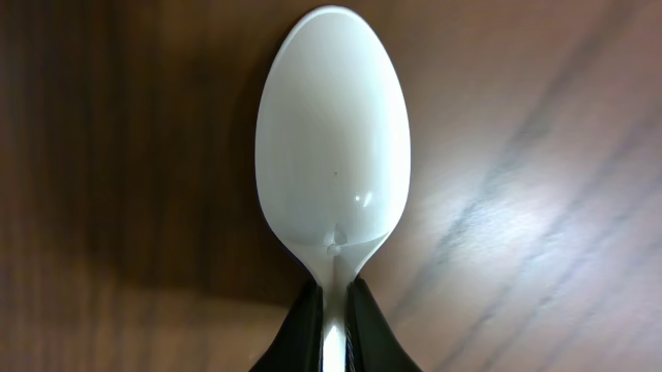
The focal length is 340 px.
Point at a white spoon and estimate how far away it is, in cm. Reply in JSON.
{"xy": [332, 133], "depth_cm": 7.9}
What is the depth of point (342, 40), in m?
0.074
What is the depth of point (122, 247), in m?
0.094
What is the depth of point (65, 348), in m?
0.108
